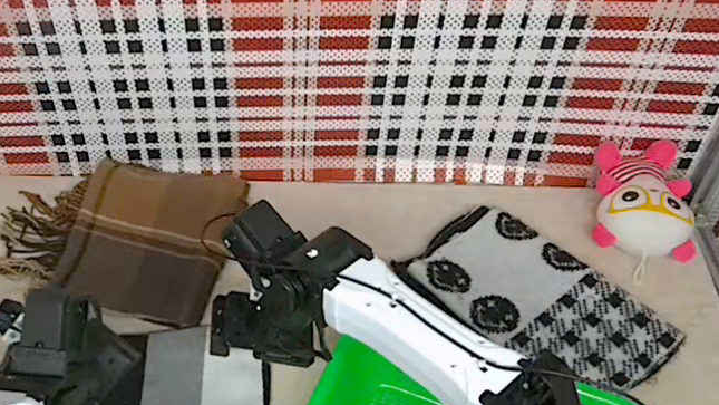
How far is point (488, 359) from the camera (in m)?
0.64
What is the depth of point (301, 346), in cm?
90.2
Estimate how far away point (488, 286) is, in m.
1.07
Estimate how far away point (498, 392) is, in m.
0.62
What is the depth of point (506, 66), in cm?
113.3
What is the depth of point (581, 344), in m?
1.01
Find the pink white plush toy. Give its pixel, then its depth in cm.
(645, 209), 110.9 cm
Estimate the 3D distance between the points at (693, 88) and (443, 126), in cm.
34.7
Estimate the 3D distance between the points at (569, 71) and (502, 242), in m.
0.26
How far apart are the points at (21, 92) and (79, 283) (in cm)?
29.4
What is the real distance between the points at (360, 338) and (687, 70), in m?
0.72
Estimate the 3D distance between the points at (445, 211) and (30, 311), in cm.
69.2
